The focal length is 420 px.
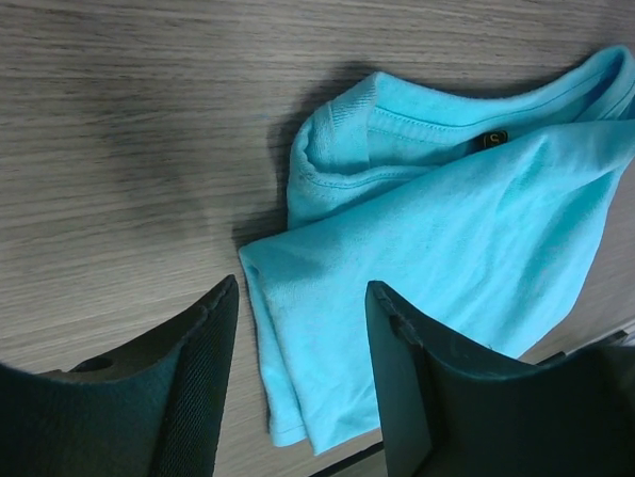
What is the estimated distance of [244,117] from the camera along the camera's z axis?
14.2 cm

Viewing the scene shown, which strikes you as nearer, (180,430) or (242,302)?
(180,430)

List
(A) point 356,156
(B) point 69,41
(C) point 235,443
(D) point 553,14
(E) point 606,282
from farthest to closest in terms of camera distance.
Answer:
(E) point 606,282, (C) point 235,443, (D) point 553,14, (A) point 356,156, (B) point 69,41

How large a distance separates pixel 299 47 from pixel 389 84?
1.48 inches

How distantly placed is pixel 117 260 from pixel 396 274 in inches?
4.68

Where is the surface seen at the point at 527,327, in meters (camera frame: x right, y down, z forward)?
(0.142, 0.060, 0.282)

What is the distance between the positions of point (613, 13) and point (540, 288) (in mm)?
156

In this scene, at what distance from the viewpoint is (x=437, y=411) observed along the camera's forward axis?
0.226 feet

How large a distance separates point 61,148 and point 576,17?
22.6cm

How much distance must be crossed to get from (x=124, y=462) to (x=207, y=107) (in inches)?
4.14

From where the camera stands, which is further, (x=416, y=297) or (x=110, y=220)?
(x=416, y=297)

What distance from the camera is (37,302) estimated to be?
0.142 m

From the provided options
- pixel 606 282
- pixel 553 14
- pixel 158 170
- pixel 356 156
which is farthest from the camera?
pixel 606 282

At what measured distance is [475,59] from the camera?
17.9 cm

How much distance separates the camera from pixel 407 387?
0.088m

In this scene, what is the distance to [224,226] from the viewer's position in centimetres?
16.3

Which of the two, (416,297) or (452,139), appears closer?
(452,139)

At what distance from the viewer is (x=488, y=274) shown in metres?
0.252

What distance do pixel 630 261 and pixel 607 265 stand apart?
0.196ft

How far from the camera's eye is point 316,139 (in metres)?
0.150

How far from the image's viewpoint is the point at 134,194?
0.138m

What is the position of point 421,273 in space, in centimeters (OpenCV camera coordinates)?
(5.2, 1.7, 20.8)

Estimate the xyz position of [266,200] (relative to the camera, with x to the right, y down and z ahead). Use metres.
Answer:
(-0.020, -0.015, 0.166)
